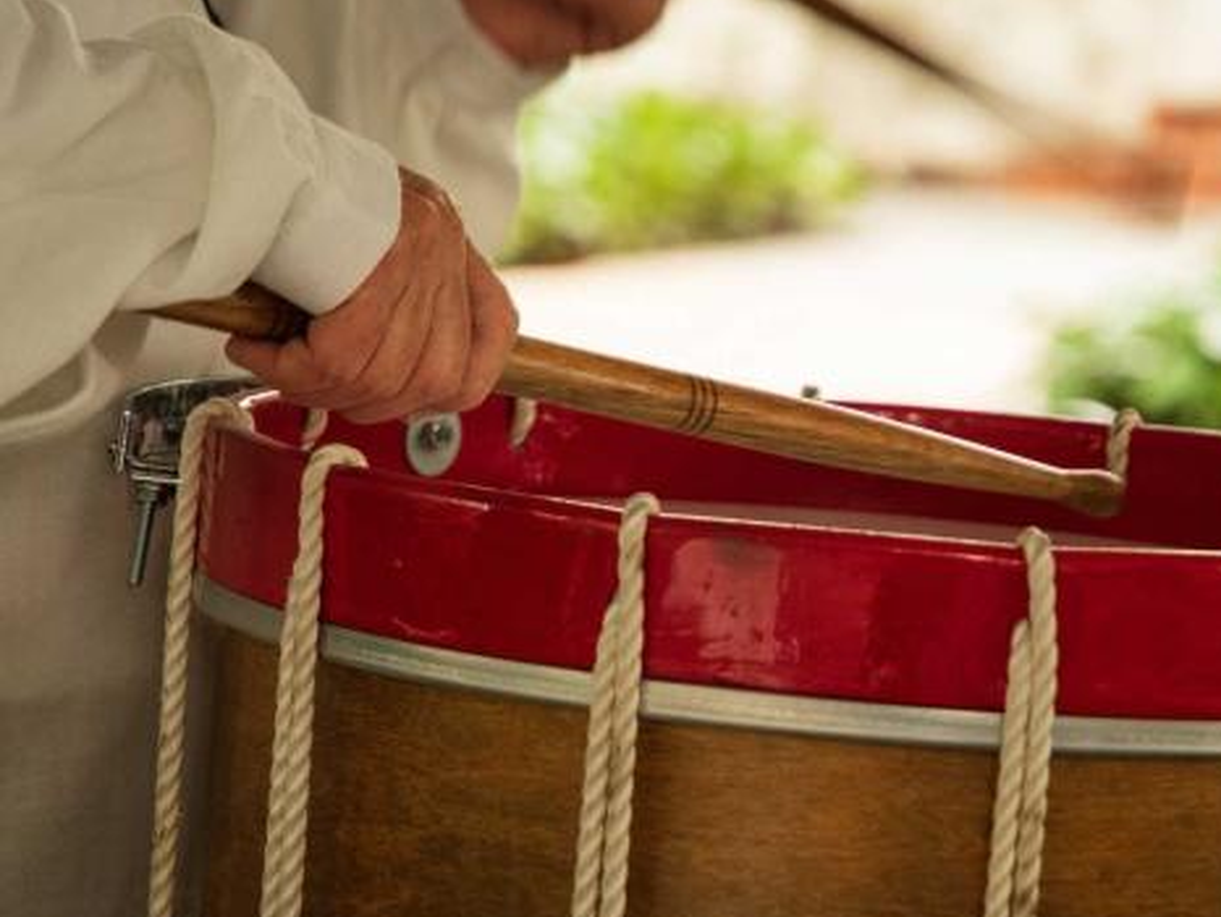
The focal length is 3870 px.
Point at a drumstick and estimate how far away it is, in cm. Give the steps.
Location: (719, 412)
Edge pixels: (153, 310), (1120, 499)
Size in pixels = √((1120 - 153)² + (499 - 310)²) = 985 px
Actual size ≈ 39.1 cm
Distance = focal length × actual size / size in pixels = 3870 × 39.1 / 985 = 153.6 cm
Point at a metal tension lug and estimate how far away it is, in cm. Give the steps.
Location: (158, 449)
Edge pixels: (129, 580), (184, 378)
Size in pixels = √((184 - 129)² + (580 - 378)²) = 209 px
Actual size ≈ 8.7 cm
Distance = focal length × actual size / size in pixels = 3870 × 8.7 / 209 = 161.1 cm
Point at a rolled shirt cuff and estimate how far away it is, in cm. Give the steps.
Location: (334, 221)
Edge pixels: (300, 305), (365, 140)
Size in pixels = √((365 - 300)² + (305 - 140)²) = 177 px
Actual size ≈ 6.7 cm
Distance = focal length × actual size / size in pixels = 3870 × 6.7 / 177 = 146.5 cm
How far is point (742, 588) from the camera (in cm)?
138.8
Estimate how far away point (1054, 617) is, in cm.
138.3
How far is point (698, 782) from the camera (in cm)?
140.3
